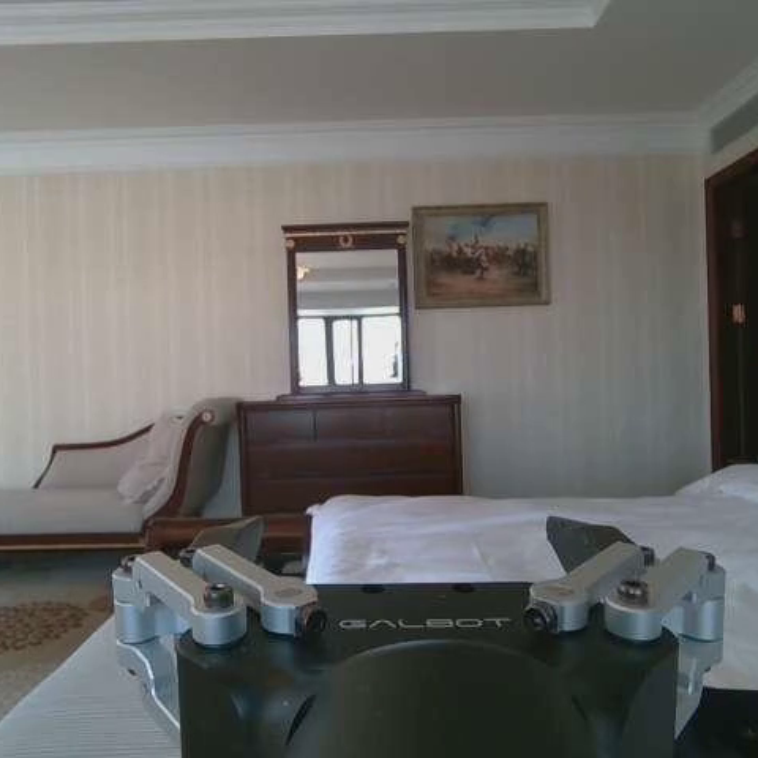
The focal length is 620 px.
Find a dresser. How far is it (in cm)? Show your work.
Pixel: (311, 450)
Endpoints: (240, 457), (460, 447)
Apparent size = √((460 − 240)² + (457 − 447)²) = 220 px
Actual size ≈ 113.5 cm
Depth = focal length × actual size ÷ apparent size = 620 × 113.5 ÷ 220 = 319.9 cm
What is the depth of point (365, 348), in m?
3.64
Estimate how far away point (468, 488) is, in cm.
366.9
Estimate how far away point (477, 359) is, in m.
3.68
